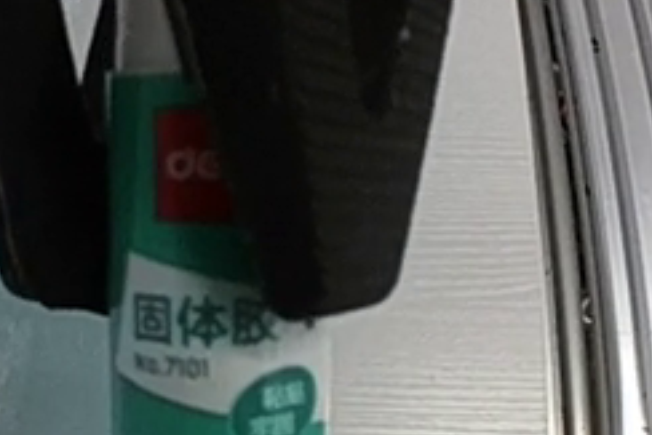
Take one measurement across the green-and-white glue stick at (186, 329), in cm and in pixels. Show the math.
Real size ≈ 1.7 cm
Edges: (112, 330), (318, 328)
Size in pixels = sqrt((318 - 112)^2 + (330 - 328)^2) = 206 px
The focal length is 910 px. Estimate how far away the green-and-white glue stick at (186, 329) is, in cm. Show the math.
Depth = focal length * real size / size in pixels = 910 * 1.7 / 206 = 7.5 cm
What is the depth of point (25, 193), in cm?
7.4
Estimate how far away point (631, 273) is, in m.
0.417
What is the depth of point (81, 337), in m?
0.408
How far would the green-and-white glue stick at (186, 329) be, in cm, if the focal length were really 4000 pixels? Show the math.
Depth = focal length * real size / size in pixels = 4000 * 1.7 / 206 = 33.0 cm
